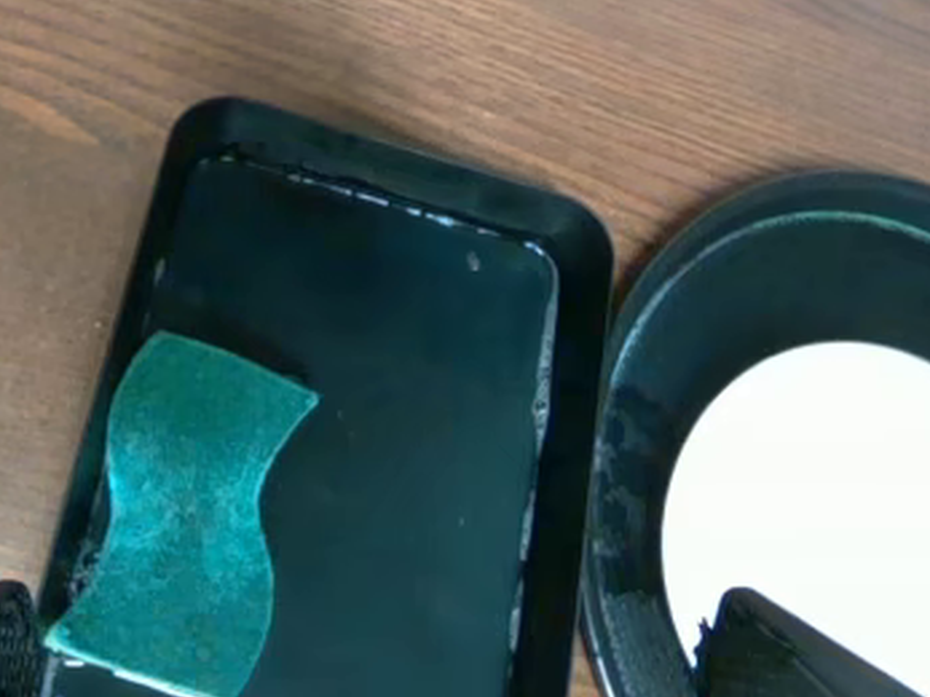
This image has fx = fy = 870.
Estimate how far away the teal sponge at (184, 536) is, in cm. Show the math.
True size ≈ 11.6 cm
Opposite edges: (143, 685), (235, 355)
Size in pixels = √((235 − 143)² + (685 − 355)²) = 343 px
Distance from the camera = focal length × true size / size in pixels = 870 × 11.6 / 343 = 29.4 cm
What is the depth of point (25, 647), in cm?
9.3
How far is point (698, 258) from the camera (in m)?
0.415
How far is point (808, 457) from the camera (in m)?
0.404
